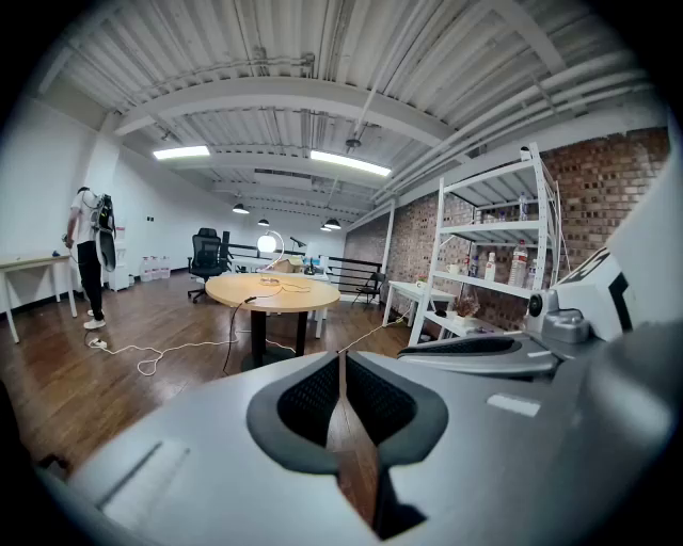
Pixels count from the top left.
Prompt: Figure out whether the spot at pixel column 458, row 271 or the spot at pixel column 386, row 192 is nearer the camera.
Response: The spot at pixel column 458, row 271.

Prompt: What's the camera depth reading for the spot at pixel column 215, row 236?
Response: 2.43 m.

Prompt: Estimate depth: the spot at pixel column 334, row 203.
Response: 4.85 m.

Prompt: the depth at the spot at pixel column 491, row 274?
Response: 0.94 m.

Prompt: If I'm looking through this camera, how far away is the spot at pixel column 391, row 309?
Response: 3.20 m.

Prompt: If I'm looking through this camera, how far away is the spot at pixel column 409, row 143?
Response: 2.03 m.

